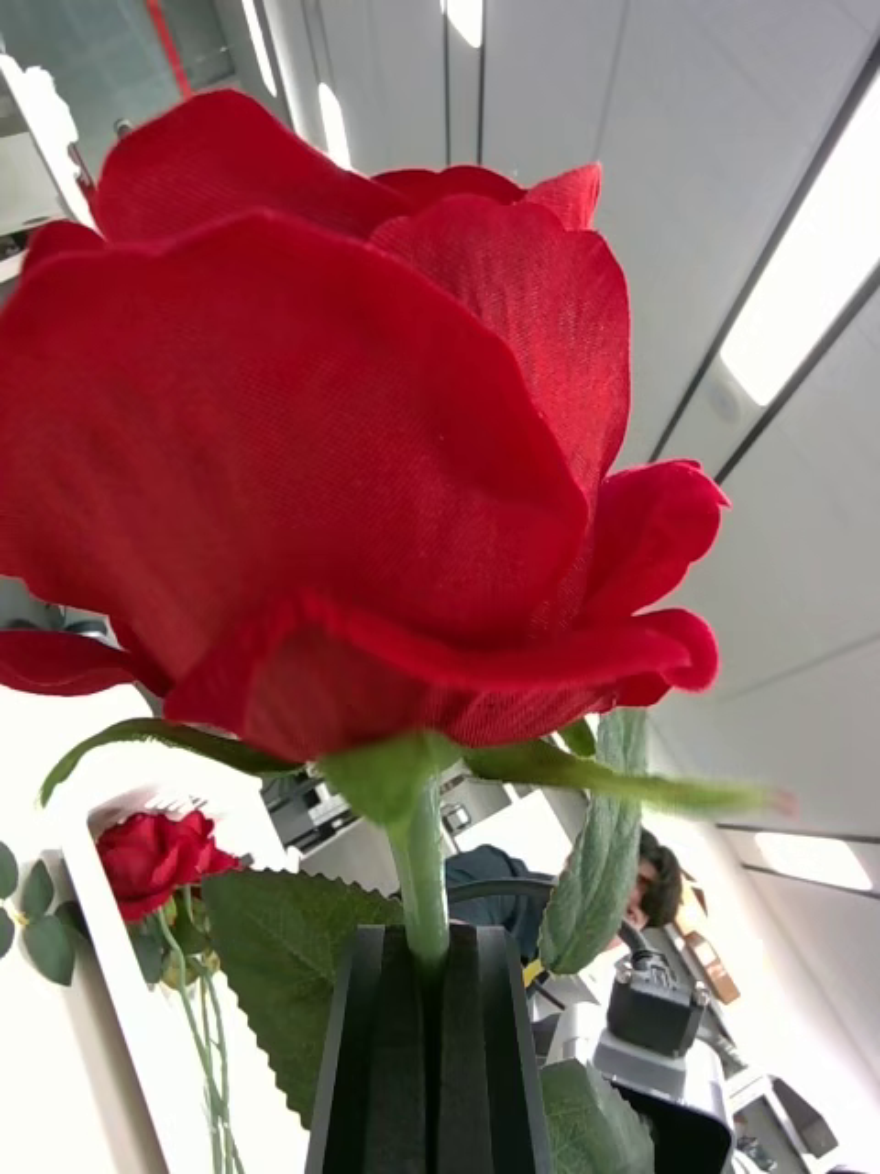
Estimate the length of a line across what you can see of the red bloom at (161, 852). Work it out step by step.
Real span ≈ 6.9 cm
Opposite edges: (141, 813), (179, 886)
Apparent span = sqrt((179 - 141)^2 + (886 - 813)^2) = 82 px
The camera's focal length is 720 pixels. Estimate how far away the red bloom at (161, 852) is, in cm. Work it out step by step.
Depth = focal length * real span / apparent span = 720 * 6.9 / 82 = 60.6 cm
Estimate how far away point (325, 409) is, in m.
0.071
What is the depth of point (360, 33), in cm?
429.0
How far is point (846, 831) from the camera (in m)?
3.885
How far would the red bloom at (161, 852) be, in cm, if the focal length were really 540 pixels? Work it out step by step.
Depth = focal length * real span / apparent span = 540 * 6.9 / 82 = 45.4 cm
